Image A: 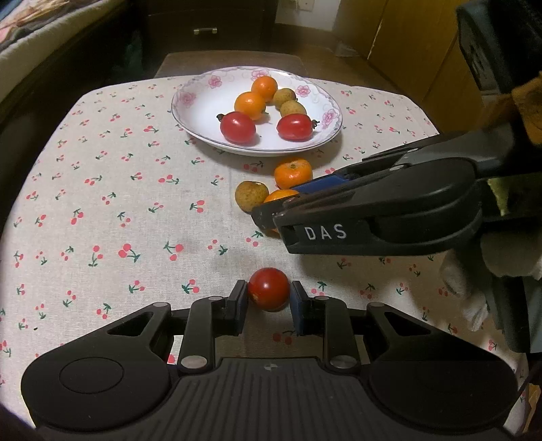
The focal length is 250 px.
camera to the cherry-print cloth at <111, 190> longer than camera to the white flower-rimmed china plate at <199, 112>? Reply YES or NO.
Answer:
NO.
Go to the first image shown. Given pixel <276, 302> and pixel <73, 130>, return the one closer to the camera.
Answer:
Pixel <276, 302>.
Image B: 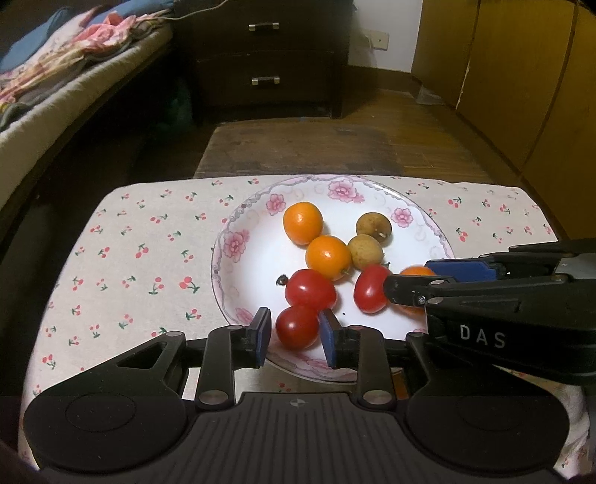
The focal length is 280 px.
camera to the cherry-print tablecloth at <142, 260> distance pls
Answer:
0.229m.
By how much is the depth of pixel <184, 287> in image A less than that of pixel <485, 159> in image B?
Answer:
0.607m.
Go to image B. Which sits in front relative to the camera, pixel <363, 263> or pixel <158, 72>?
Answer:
Pixel <363, 263>.
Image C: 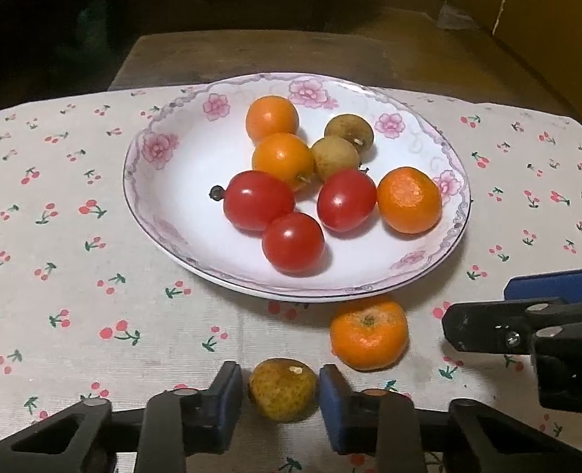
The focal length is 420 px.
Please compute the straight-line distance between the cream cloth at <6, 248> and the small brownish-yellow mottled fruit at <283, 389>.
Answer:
0.179m.
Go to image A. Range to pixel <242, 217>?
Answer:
0.205m.
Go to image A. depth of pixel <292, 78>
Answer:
0.294m.
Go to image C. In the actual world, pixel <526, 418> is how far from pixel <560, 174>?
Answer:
0.214m.
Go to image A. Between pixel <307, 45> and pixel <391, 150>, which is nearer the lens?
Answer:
Pixel <391, 150>.
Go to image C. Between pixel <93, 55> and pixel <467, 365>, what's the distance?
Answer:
0.951m.
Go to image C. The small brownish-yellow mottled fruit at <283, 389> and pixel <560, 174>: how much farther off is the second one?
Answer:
0.139m.
